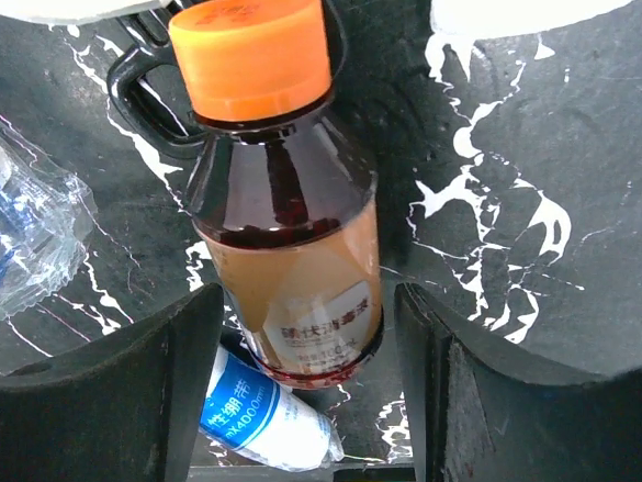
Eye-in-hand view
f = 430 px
From where the camera is, is point [530, 193] the more distant one compared to point [266, 460]? (yes/no)

No

What is the depth value of point [250, 296]?

11.0 centimetres

Where along the depth axis is point [257, 281], counting from the camera?

10.5 centimetres

When you look at this photo, can you tell me which of the two, point [195, 410] or point [445, 256], is positioned farther away from the camera that took it?

Point [445, 256]

